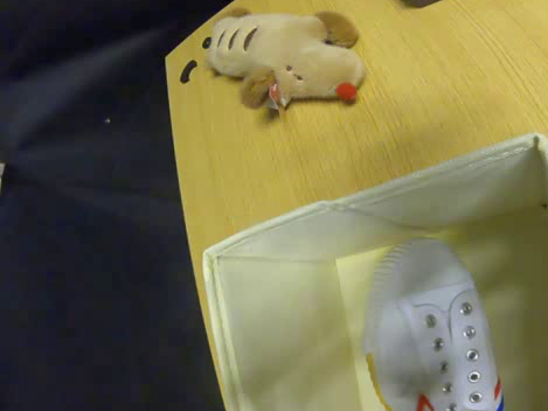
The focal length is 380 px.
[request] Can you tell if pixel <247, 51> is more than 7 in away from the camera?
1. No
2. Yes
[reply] 2
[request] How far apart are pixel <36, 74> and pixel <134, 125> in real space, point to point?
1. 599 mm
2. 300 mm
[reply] 2
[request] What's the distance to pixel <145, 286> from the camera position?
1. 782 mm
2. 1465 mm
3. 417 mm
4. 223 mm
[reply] 1
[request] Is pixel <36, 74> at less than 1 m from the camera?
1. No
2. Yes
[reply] 2
